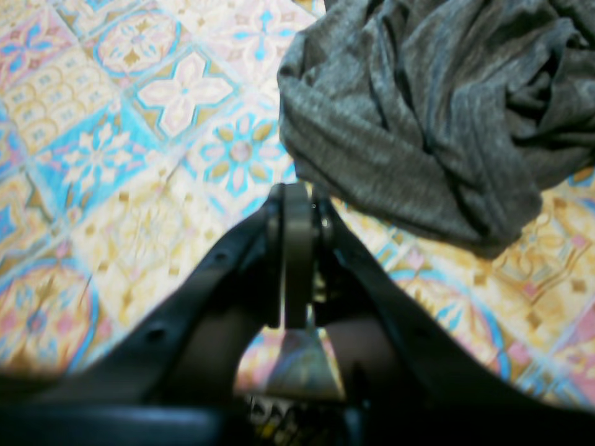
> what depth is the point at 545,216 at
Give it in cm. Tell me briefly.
Estimated at 21.3 cm.
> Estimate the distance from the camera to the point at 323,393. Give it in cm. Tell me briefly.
About 18.9 cm.
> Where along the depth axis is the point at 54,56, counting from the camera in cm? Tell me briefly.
Somewhere near 33.5 cm.
